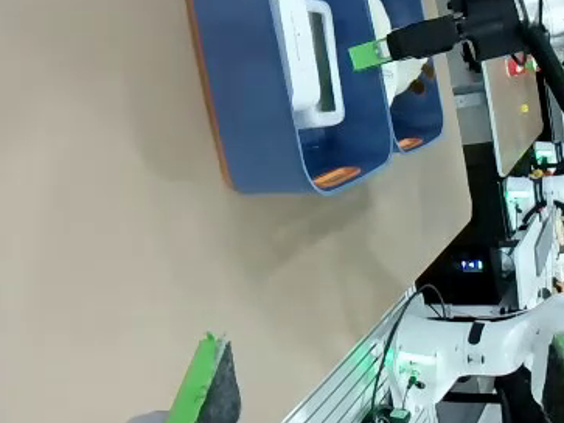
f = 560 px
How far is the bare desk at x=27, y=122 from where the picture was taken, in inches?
14.3 inches.

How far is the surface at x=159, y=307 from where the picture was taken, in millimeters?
456 millimeters.

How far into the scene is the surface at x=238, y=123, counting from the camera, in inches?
19.8 inches.

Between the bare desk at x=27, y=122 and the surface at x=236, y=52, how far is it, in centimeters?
19.7 centimeters.

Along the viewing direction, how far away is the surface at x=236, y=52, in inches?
18.9 inches.

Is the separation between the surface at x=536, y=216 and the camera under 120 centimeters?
No.

